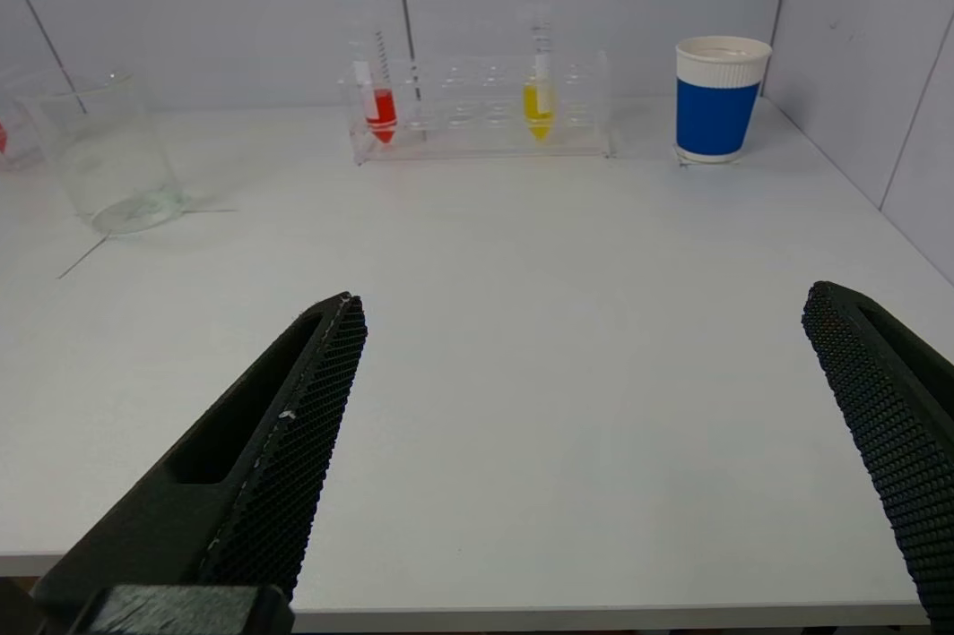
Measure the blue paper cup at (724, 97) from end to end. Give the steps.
Real span ≈ 10.9 cm
Edge pixels: (724, 37), (724, 161)
Apparent span = 161 − 37 = 124 px
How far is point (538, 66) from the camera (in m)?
0.503
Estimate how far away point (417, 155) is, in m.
0.543
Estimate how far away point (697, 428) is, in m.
0.277
